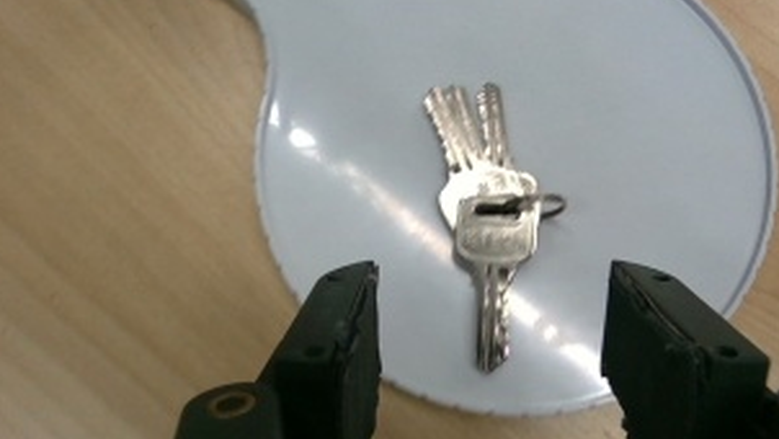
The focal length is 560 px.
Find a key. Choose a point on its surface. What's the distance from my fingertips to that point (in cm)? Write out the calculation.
Where the fingertips would meet: pixel (489, 306), depth ≈ 11.2 cm
Key: pixel (496, 218), depth ≈ 17.4 cm
Forward = object depth - fingertip depth = 17.4 - 11.2 = 6.2 cm
Right of the fingertips ≈ 0.7 cm
Down from the fingertips ≈ -2.4 cm
Straight-line distance = √(forward² + right² + down²) = √(6.2² + 0.7² + (-2.4)²) = 6.7 cm
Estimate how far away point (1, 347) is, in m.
0.180
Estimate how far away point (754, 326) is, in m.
0.184
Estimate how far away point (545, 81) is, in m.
0.191
